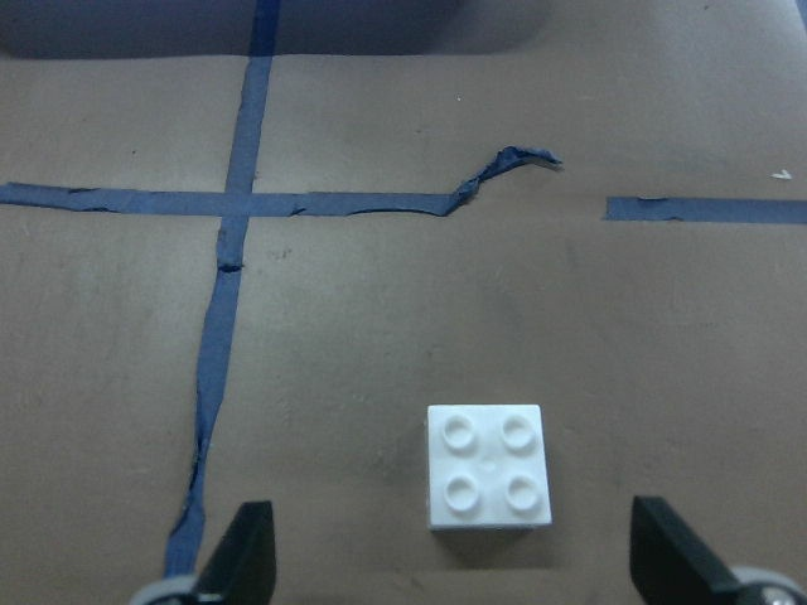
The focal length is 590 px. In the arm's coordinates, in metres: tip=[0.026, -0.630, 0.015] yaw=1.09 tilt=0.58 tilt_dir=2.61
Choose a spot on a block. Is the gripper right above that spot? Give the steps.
Block: at (488, 484)
Spot straight below the gripper: (449, 513)
Gap right in the picture ≈ 0.010 m
Gap up in the picture ≈ 0.006 m
Picture right, in the arm's axes = (cos(yaw), sin(yaw)) = (cos(1.09), sin(1.09)) = (0.462, 0.887)
Picture up, in the arm's axes = (-sin(yaw), cos(yaw)) = (-0.887, 0.462)
Move = gap right × picture right + gap up × picture up = 0.010 × (0.462, 0.887) + 0.006 × (-0.887, 0.462) = (-0.001, 0.012) m
New position = tip + move = (0.026, -0.630) + (-0.001, 0.012) = (0.025, -0.618) m
Length of the move = √((-0.001)² + 0.012²) = 0.012 m
Lined up (within 0.02 m)? 0.012 < 0.02, so yes
